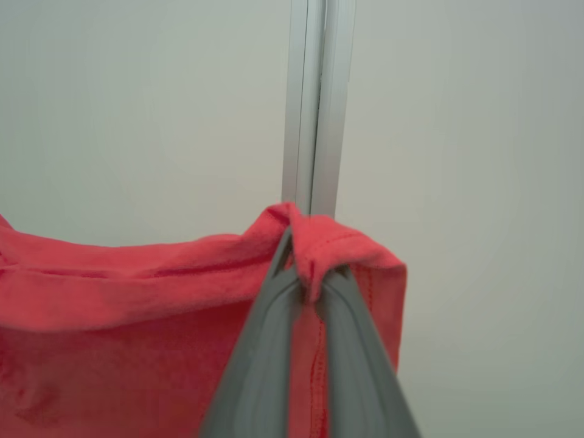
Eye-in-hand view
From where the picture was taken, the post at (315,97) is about 36.6cm away.
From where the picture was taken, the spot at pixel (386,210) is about 35.8cm away.
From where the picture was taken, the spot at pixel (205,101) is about 39.5cm away.
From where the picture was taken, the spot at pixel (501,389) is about 36.0cm away.
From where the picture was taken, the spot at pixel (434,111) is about 32.3cm away.
